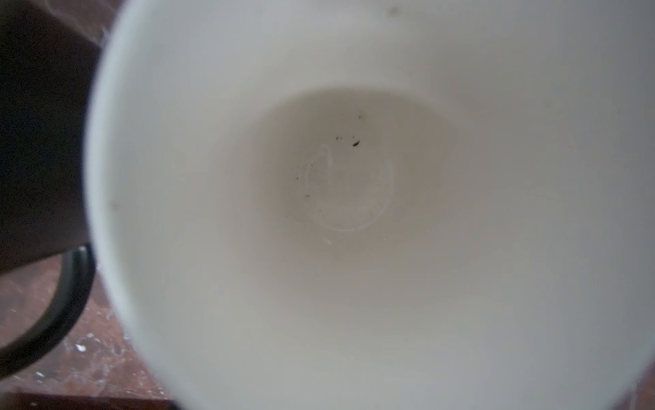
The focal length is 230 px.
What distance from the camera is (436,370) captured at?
0.056 metres

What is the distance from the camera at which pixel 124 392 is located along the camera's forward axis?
0.559 ft

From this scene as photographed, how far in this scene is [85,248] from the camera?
10.1 cm

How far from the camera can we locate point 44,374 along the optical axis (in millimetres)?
173

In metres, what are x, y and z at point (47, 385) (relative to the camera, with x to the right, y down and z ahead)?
(-0.205, 0.126, 0.174)

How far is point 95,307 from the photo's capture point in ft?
0.535

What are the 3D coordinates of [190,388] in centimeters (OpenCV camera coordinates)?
(-2.1, 2.8, 3.7)

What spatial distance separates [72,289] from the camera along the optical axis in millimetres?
102

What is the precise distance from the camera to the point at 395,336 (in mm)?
60

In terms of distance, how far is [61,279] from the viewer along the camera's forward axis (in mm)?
103

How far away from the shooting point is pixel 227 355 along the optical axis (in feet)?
0.146
